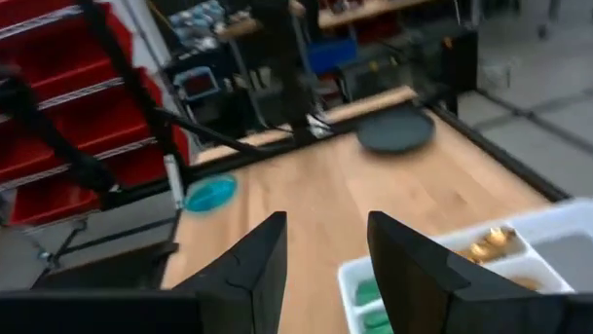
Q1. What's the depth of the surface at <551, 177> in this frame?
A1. The camera is 1.621 m from the surface at <551, 177>.

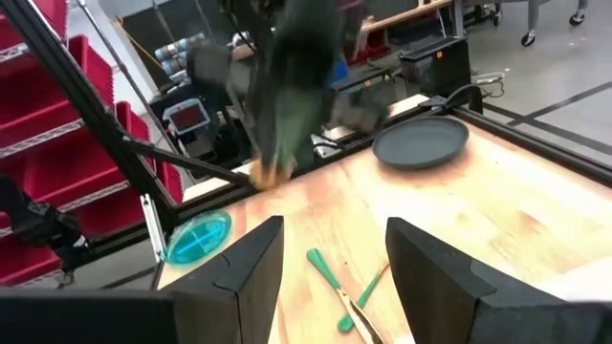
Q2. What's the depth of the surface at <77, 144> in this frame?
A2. The camera is 1.607 m from the surface at <77, 144>.

